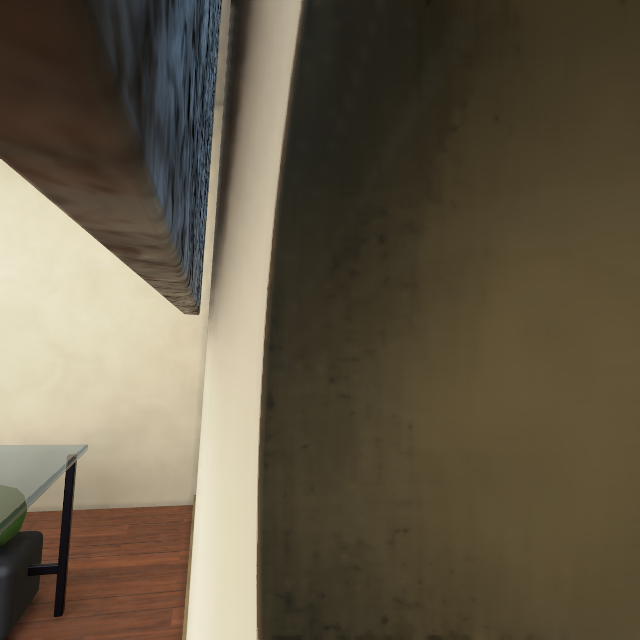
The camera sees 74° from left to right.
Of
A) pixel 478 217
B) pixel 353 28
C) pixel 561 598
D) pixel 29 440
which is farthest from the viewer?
pixel 29 440

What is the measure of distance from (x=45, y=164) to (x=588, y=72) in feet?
0.427

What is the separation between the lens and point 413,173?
18.5cm

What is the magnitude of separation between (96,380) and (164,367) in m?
0.454

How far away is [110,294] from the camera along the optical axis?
9.805 feet

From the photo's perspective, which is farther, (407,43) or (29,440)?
(29,440)

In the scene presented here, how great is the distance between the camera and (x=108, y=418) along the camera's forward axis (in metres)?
2.961

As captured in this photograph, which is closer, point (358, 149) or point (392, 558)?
point (392, 558)

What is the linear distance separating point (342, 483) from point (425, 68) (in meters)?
0.217

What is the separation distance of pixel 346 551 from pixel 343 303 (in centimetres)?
14.3

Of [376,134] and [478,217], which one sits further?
[376,134]

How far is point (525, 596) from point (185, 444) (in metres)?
3.265

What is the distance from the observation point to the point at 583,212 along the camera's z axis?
98 millimetres

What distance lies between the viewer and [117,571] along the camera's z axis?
218.8 centimetres

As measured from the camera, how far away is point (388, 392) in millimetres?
195

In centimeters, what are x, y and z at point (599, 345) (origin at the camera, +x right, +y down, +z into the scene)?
(6.1, 0.6, 9.2)

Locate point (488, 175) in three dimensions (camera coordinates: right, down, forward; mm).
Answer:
(53, -46, 134)

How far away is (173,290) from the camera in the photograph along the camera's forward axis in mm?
391

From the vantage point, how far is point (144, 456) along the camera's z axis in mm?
3014

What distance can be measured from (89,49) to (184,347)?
3204 millimetres

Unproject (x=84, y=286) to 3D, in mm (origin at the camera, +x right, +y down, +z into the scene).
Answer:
(-1644, -234, 2947)

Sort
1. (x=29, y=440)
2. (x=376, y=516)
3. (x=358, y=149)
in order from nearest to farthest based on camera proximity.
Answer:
(x=376, y=516) → (x=358, y=149) → (x=29, y=440)

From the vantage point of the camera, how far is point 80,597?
1961 mm
